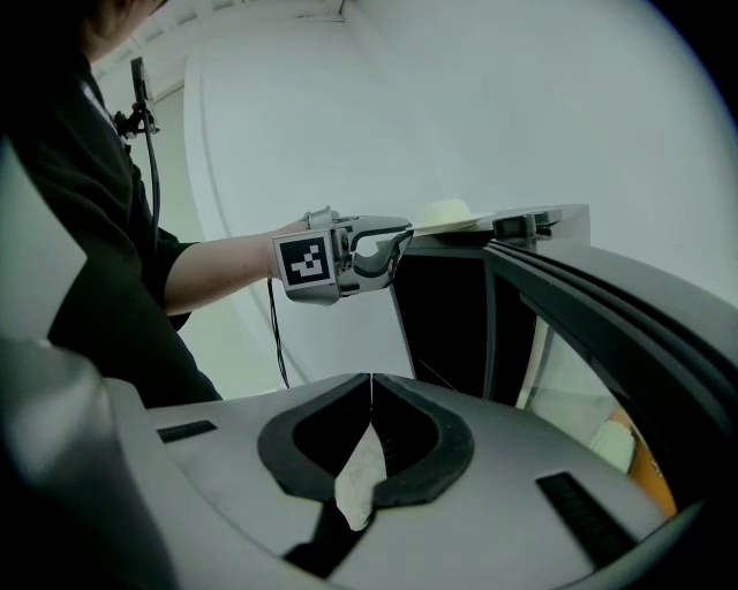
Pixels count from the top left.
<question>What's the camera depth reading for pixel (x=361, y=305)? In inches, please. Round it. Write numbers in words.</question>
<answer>Thirty-two inches</answer>
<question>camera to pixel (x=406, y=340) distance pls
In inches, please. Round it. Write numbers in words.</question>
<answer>Twenty inches</answer>
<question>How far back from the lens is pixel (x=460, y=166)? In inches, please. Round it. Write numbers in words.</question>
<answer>Twenty-three inches</answer>
